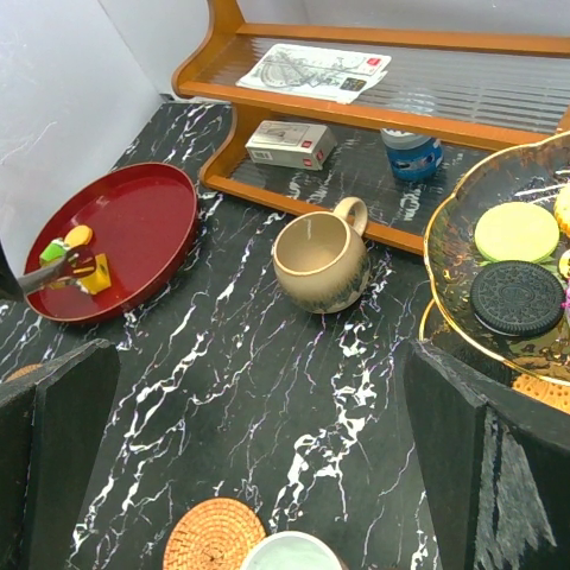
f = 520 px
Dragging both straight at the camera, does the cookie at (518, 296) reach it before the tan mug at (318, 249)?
yes
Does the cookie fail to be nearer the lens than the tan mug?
no
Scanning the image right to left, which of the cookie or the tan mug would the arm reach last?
the tan mug
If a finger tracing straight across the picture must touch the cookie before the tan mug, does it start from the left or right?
right
